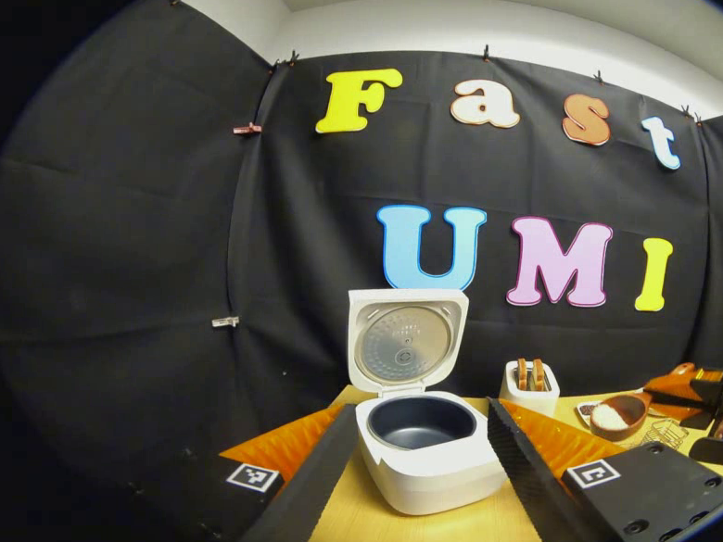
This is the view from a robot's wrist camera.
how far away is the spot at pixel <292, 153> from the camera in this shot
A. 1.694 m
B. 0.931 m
B
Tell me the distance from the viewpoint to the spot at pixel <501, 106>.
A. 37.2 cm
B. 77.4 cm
B
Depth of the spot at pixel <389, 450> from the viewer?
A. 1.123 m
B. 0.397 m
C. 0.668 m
B
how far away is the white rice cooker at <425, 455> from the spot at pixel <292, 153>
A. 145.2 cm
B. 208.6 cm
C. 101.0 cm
C
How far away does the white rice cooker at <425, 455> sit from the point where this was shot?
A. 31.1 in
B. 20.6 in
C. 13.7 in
C
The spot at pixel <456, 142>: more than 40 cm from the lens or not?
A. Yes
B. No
A
